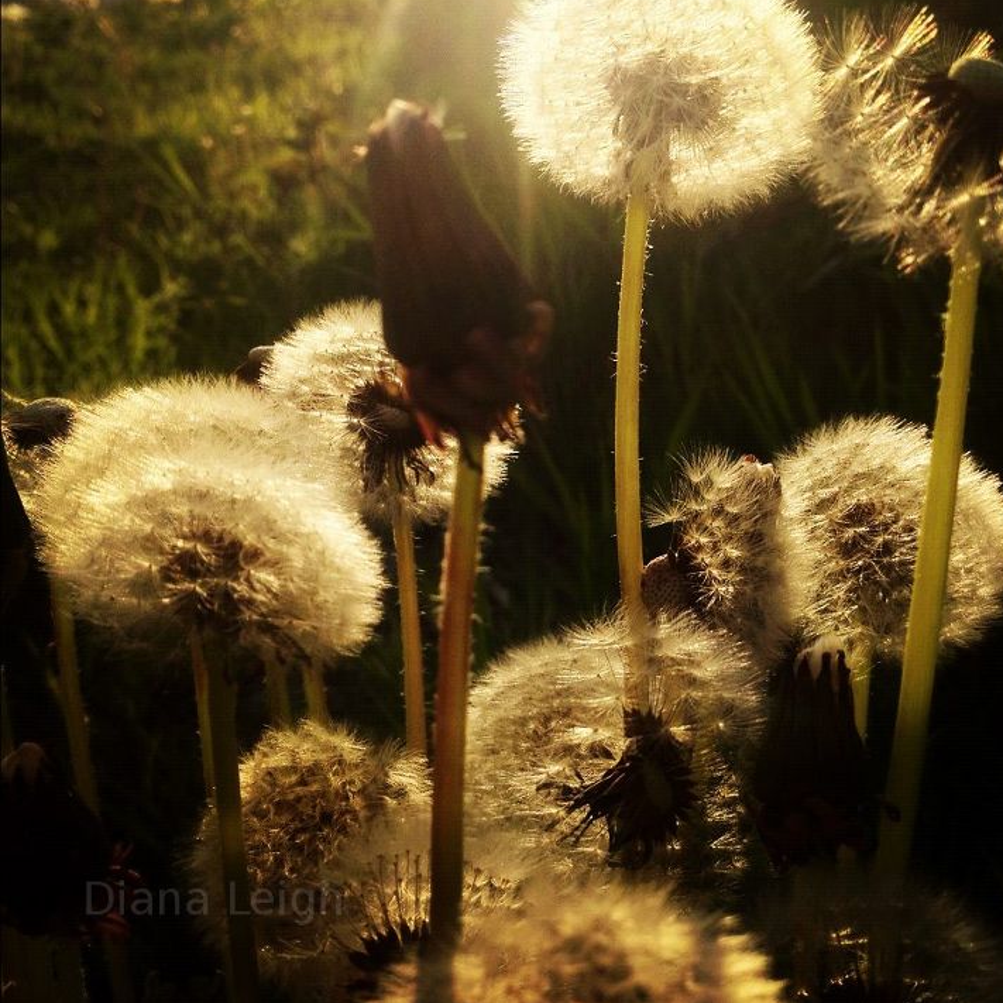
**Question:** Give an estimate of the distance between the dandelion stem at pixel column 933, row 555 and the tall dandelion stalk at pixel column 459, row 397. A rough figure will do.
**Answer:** 8 cm.

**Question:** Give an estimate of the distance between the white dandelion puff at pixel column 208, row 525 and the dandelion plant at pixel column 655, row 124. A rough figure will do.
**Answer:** 9 cm.

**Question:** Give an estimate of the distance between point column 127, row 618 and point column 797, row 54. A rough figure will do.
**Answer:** 13 cm.

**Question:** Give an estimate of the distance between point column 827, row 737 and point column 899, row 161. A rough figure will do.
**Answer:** 8 cm.

